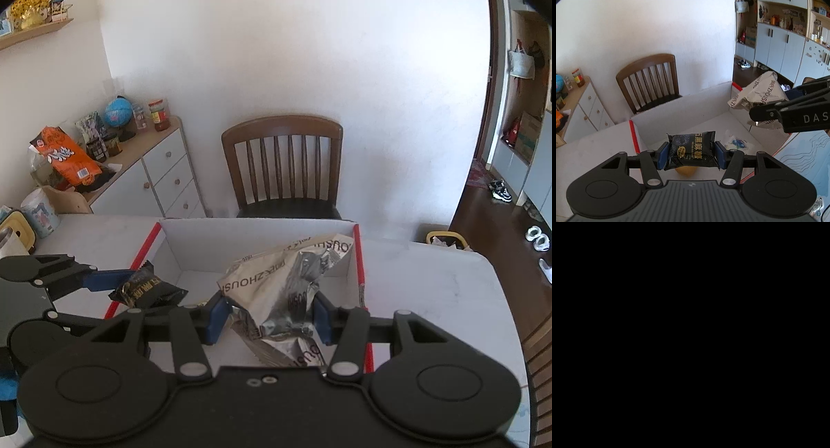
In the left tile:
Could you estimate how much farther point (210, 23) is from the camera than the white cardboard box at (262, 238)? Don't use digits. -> Thirty-five centimetres
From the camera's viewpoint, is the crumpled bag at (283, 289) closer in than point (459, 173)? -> Yes
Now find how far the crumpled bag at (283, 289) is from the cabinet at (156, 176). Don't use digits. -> Ninety-two centimetres
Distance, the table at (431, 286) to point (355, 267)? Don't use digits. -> Seventeen centimetres
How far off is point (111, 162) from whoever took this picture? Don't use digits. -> Eighty centimetres
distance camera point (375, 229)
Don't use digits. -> One hundred nineteen centimetres
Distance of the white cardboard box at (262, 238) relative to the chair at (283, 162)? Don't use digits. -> Seventy-three centimetres
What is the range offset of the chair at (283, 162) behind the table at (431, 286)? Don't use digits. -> Sixty-six centimetres
